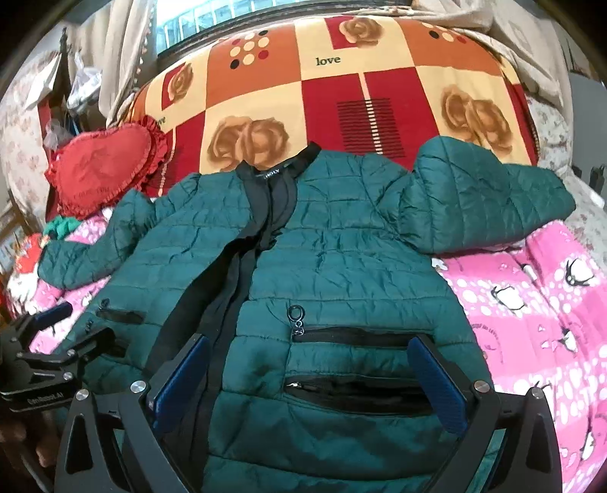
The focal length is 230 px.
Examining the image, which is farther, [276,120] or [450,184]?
[276,120]

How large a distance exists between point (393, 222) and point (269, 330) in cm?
22.0

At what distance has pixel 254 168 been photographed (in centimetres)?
42.6

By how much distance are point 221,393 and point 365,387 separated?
0.317 feet

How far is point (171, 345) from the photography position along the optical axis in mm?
160

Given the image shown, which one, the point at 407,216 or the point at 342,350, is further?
the point at 407,216

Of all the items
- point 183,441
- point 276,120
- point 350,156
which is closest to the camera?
point 183,441

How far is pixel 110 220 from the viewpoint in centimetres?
34.1

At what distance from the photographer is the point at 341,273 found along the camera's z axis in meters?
0.23

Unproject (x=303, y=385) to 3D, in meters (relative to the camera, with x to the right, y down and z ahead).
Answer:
(-0.001, 0.078, 0.142)

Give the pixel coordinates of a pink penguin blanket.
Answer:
(530, 303)

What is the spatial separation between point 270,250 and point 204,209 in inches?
7.24

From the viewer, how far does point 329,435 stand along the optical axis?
4.39 inches

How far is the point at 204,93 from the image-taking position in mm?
452

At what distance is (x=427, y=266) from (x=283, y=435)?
8.51 inches

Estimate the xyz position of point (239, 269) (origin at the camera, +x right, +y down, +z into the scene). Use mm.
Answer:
(-72, 1, 247)

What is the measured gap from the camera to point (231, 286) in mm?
225

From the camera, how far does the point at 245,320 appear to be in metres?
0.19
